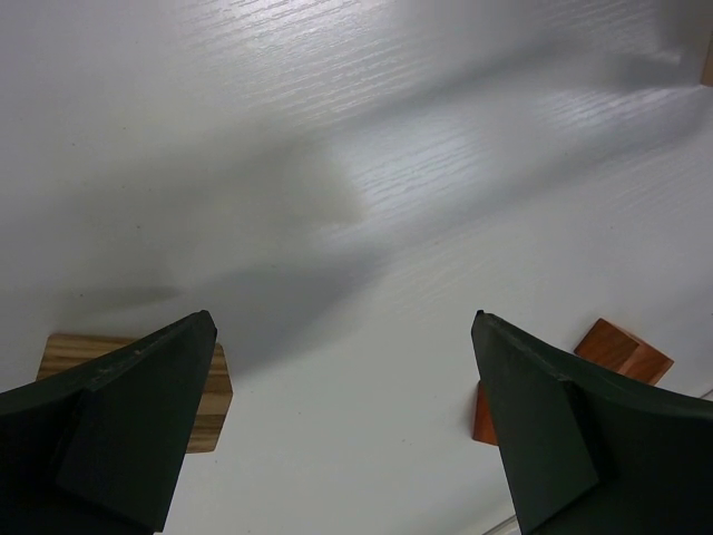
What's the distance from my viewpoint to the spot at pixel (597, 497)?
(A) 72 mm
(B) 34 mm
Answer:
A
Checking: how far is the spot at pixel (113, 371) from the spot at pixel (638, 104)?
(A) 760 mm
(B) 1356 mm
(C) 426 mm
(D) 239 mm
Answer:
D
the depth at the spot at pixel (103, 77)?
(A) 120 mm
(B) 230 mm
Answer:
A
